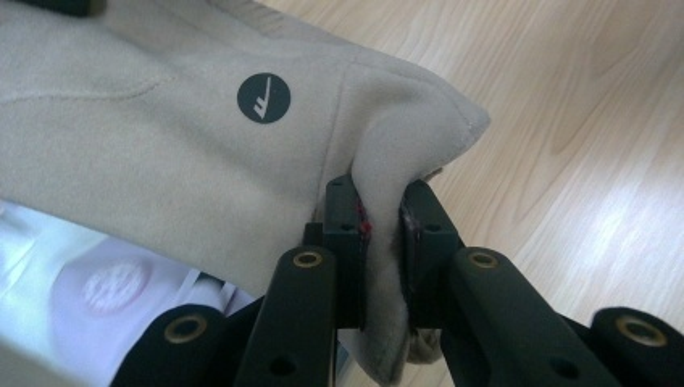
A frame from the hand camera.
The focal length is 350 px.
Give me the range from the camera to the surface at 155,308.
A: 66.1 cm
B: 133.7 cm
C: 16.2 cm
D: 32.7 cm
C
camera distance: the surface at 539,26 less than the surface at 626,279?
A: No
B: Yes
A
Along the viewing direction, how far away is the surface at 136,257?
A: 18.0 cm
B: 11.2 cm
A
